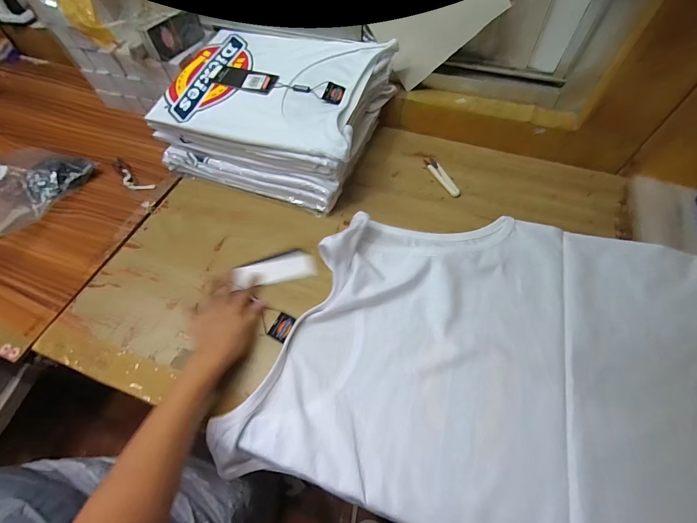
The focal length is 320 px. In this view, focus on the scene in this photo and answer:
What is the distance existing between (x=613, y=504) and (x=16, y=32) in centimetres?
151.1

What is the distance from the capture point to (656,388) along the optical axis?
39.6 centimetres

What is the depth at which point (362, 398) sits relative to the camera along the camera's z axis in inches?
15.69

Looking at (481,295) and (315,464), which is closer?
(315,464)

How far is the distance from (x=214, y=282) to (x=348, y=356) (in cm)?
22.9

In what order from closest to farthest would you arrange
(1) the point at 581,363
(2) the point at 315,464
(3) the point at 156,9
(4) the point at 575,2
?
(2) the point at 315,464
(1) the point at 581,363
(4) the point at 575,2
(3) the point at 156,9

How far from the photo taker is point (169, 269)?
19.81 inches

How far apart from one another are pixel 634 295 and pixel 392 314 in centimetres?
34.1

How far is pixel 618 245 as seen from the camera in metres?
0.49

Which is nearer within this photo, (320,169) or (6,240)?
(320,169)

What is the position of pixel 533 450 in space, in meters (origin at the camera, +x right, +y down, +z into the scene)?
(0.212, 0.217, 0.370)

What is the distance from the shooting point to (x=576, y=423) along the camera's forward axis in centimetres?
38.0

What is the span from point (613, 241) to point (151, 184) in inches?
31.24

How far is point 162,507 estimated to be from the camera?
0.989 ft

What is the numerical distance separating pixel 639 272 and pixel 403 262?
1.115ft

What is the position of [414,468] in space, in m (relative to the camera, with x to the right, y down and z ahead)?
(0.073, 0.231, 0.361)

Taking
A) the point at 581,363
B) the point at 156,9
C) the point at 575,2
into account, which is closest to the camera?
the point at 581,363

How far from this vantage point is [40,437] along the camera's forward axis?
989 mm

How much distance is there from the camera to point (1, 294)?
0.51m

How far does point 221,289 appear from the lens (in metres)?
0.48

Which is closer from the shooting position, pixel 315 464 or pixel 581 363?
pixel 315 464

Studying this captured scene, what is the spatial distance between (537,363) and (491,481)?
0.15m

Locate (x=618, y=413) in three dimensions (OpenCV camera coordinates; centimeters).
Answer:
(31.9, 18.0, 38.2)
